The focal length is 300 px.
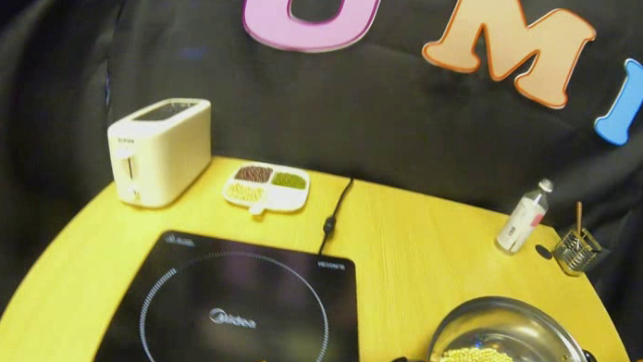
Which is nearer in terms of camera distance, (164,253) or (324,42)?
(164,253)

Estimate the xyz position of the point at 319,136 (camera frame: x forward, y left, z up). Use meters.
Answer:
(0.645, 0.005, 0.111)

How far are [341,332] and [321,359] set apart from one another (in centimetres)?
4.3

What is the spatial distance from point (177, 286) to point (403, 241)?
36.9cm

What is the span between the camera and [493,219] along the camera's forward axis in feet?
2.043

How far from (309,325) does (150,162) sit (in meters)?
0.371

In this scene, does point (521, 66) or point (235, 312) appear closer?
point (235, 312)

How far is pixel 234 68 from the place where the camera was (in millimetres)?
582

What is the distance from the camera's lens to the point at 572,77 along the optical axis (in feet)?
1.482

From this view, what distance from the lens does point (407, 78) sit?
555 mm

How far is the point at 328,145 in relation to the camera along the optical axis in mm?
654

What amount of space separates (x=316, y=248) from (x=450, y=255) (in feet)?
0.775

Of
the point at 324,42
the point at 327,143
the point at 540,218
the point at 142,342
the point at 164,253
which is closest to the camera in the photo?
the point at 142,342

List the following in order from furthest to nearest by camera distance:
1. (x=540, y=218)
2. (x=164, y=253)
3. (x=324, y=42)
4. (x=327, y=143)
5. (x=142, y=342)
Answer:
(x=327, y=143), (x=324, y=42), (x=540, y=218), (x=164, y=253), (x=142, y=342)

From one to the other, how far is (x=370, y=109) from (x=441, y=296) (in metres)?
0.434

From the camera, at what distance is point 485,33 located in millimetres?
452

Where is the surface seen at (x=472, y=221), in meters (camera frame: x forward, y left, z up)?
(0.596, -0.337, -0.091)

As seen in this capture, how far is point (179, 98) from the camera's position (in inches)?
24.35

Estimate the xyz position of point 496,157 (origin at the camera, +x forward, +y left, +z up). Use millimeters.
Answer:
(607, -400, 81)

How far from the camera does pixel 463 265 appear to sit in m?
0.447

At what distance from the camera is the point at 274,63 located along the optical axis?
572 mm

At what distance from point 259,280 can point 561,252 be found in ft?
2.170

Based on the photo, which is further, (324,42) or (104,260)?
(324,42)
